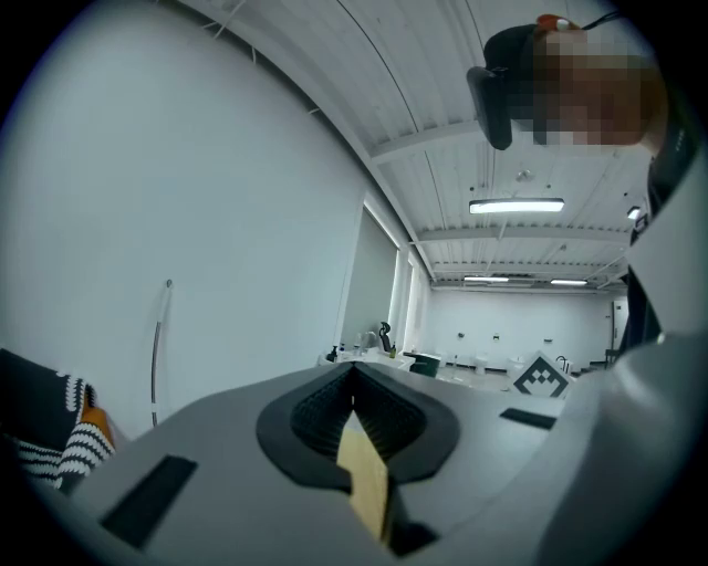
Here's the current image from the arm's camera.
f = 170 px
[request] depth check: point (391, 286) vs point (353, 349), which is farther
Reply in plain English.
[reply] Point (391, 286) sits farther back.
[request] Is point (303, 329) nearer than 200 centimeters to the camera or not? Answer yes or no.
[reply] Yes
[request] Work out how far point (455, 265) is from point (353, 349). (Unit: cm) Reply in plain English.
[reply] I get 325 centimeters.
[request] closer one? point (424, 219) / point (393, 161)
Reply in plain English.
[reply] That would be point (393, 161).
